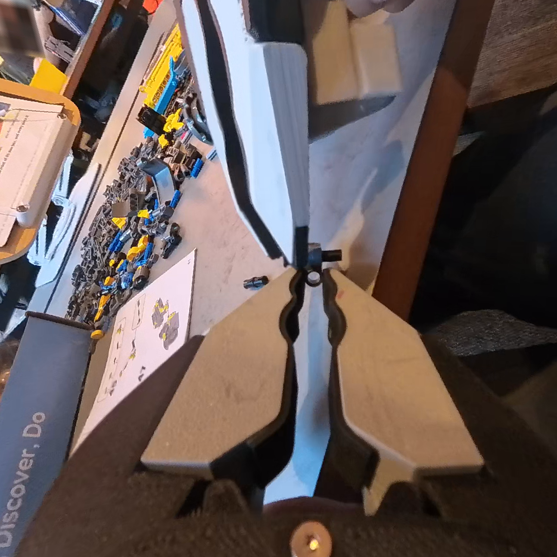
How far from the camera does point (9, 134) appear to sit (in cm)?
58.7

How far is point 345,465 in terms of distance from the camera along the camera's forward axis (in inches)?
2.81

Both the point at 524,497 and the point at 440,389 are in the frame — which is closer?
the point at 524,497

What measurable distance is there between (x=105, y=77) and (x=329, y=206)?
2.134 metres

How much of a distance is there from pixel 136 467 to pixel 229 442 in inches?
0.66

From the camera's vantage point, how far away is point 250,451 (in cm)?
6.6

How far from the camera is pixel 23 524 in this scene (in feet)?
0.869

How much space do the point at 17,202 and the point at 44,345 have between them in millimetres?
300

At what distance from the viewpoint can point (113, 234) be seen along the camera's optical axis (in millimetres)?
416

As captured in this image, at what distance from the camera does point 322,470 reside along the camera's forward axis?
0.122m

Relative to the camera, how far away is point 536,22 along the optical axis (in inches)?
34.46

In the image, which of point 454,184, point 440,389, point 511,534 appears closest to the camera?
point 511,534

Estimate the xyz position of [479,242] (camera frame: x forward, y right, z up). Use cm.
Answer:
(24.3, 15.0, 2.6)

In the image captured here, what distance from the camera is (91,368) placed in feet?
1.112

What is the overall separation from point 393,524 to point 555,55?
115.0cm

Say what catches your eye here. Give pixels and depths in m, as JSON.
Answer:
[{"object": "blue box", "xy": [4, 471], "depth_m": 0.270}]

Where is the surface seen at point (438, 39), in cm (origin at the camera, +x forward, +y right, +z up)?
(15.6, 7.3, 10.7)

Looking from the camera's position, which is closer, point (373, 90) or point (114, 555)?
point (114, 555)
